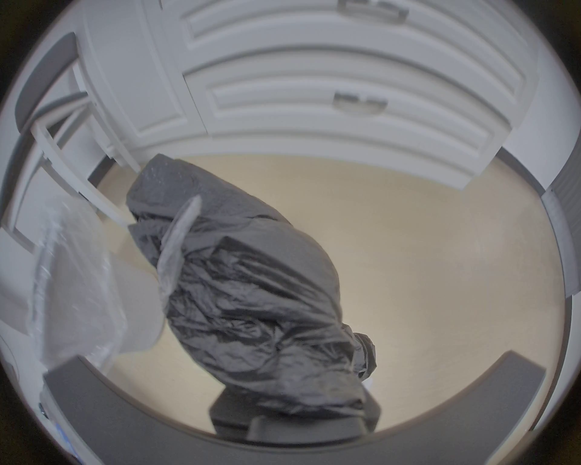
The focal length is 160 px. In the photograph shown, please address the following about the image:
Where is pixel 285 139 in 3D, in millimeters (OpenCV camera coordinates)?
(-11, -248, 379)

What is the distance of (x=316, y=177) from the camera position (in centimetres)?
37.3

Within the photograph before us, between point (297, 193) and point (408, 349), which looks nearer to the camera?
point (408, 349)

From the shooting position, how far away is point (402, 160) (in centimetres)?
33.5

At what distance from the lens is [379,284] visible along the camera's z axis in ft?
0.813

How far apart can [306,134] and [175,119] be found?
1.309ft

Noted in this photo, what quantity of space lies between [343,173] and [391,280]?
273mm

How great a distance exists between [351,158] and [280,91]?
9.71 inches

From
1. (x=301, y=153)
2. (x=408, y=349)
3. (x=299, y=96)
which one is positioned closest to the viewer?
(x=408, y=349)

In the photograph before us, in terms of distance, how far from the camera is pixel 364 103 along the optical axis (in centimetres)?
24.4

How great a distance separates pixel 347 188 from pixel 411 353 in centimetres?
36.1

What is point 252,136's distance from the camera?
0.388 metres

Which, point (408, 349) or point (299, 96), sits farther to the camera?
point (299, 96)

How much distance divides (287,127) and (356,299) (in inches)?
15.78

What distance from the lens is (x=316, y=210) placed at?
0.328 metres

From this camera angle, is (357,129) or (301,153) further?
(301,153)

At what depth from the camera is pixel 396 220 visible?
0.993ft

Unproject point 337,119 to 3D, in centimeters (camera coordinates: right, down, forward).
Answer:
(10.6, -25.2, 29.5)

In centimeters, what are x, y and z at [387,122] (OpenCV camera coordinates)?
(21.2, -24.0, 26.3)

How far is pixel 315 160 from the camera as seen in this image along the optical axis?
1.325 feet

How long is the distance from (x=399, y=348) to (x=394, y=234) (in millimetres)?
216

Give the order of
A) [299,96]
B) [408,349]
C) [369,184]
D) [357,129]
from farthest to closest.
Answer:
1. [369,184]
2. [357,129]
3. [299,96]
4. [408,349]

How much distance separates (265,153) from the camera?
1.434 ft
